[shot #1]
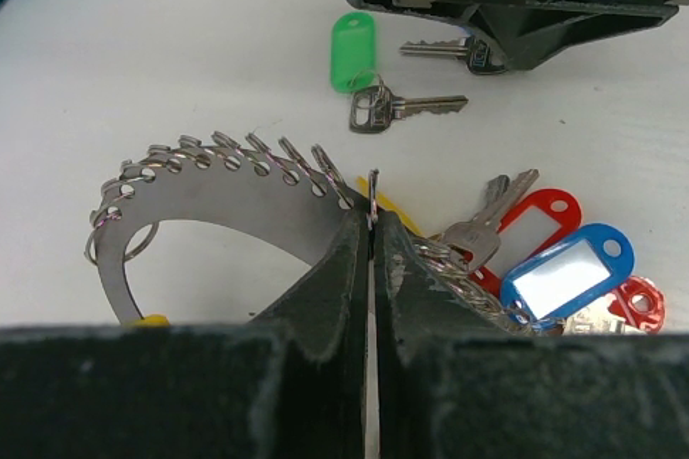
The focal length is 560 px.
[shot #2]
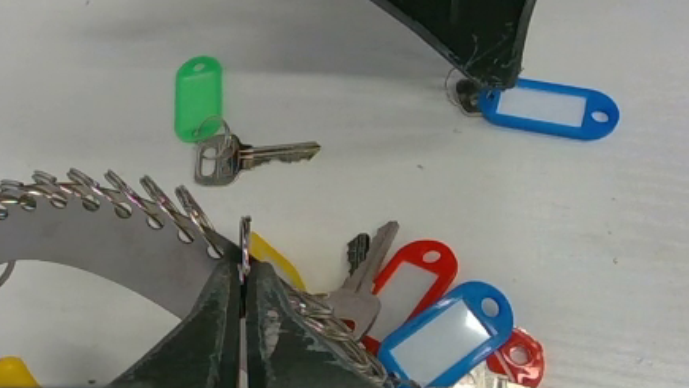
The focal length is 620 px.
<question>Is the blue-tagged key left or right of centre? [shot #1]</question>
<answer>right</answer>
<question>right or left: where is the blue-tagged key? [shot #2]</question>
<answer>right</answer>
